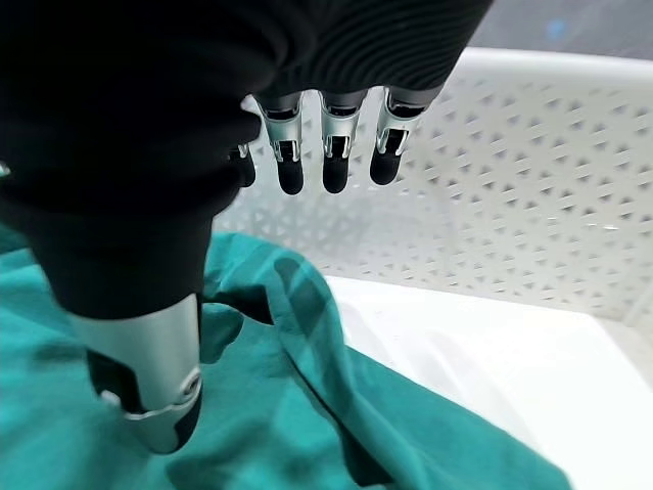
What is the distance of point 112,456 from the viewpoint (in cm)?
11.0

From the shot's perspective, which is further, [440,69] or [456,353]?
[456,353]

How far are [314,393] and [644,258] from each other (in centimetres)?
22.1

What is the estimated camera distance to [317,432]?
0.113 metres

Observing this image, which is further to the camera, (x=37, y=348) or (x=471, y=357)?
(x=471, y=357)

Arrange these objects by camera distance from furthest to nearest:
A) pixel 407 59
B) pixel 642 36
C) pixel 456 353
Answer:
1. pixel 642 36
2. pixel 456 353
3. pixel 407 59

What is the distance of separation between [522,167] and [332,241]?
129mm

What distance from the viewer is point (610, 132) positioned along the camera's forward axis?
180 mm

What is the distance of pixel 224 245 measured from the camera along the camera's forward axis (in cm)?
18.4

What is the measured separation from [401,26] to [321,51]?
0.016 meters

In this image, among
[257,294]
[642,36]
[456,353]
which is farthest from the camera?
[642,36]

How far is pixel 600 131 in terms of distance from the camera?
0.594 ft

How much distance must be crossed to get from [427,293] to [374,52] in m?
0.210

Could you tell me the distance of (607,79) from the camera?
0.532 feet

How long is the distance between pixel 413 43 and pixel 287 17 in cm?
3.1

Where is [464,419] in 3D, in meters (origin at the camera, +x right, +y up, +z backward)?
(0.051, -0.065, -0.120)

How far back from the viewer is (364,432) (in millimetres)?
107

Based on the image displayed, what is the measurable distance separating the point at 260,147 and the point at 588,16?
1.041ft

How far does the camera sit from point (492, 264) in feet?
0.774

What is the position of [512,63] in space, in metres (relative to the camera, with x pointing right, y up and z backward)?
(0.090, 0.088, -0.166)

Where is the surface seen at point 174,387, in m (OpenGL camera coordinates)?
(-0.029, -0.027, -0.059)

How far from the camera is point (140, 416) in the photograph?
0.190 ft

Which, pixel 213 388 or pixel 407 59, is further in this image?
pixel 213 388
